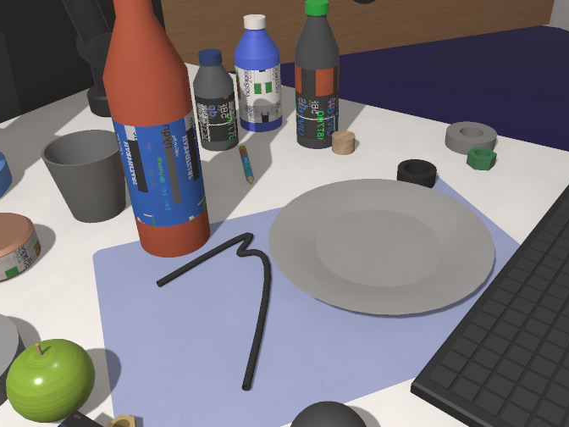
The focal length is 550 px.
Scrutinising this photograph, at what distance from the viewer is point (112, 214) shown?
2.118 ft

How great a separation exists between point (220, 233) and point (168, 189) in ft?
0.324

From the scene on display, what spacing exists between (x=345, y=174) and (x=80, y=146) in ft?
1.068

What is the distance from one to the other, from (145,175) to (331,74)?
30.9cm

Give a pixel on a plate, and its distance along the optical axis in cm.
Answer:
[381, 246], 57.7 cm

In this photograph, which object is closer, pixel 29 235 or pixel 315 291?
pixel 315 291

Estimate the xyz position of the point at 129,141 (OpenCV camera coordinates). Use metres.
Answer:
(-0.141, -0.066, 0.511)

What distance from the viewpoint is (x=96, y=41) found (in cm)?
82.0

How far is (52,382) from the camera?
15.52 inches

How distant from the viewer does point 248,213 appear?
64.7 centimetres

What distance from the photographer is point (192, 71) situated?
105.1 centimetres

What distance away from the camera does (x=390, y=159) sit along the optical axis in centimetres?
74.2

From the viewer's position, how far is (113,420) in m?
0.409

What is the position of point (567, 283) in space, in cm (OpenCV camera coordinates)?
(26.3, 6.5, 50.0)

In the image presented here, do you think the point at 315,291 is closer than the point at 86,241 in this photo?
Yes

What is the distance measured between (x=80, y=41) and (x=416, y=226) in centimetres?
58.4

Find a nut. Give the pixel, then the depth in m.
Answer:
[481,158], 0.701 m

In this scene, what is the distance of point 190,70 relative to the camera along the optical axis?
105.5 centimetres

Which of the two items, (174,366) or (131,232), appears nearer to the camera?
(174,366)
